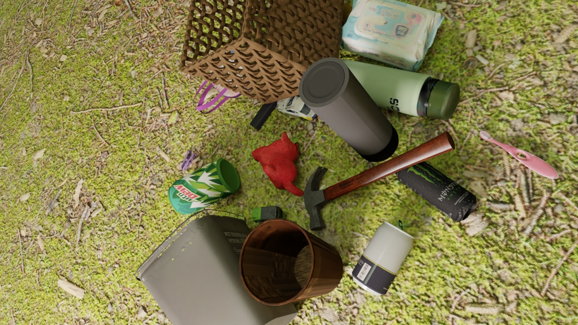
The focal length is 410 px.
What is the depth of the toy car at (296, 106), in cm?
89.0
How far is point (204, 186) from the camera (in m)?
0.871
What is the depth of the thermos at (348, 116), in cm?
70.2
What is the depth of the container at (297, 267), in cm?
70.9
